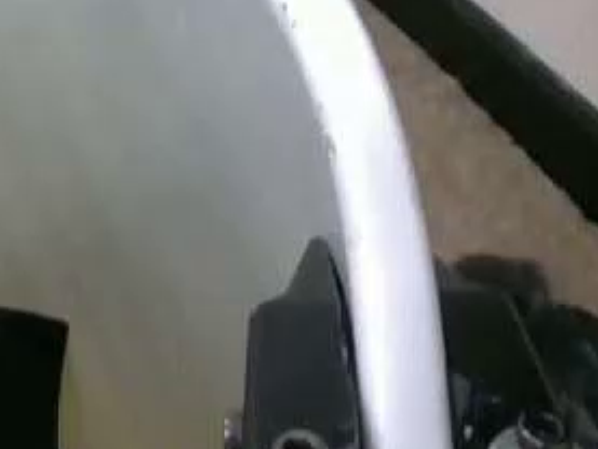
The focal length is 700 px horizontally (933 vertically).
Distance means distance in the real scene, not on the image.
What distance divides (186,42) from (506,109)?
30.4 cm

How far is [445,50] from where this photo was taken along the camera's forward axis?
1.473 feet

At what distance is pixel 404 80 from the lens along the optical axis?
459 millimetres

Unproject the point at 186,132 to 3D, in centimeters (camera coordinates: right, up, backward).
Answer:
(-2.8, 1.6, -17.1)

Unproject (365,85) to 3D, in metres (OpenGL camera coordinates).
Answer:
(0.011, 0.017, -0.119)

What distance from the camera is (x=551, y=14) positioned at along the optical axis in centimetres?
37.1

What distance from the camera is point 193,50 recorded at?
155mm

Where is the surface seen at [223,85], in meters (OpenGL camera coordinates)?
(-0.017, 0.022, -0.152)

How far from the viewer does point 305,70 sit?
120 mm

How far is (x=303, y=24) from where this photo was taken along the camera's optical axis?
4.86 inches

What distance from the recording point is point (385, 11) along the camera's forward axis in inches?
19.10

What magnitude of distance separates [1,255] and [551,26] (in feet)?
0.950

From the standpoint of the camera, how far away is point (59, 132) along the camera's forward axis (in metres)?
0.190

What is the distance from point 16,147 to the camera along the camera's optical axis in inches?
7.68
